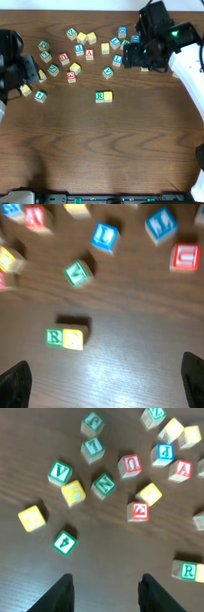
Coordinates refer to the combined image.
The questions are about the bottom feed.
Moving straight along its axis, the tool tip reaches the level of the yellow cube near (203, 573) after 193 mm.
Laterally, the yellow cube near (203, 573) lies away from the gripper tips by 173 mm to the right.
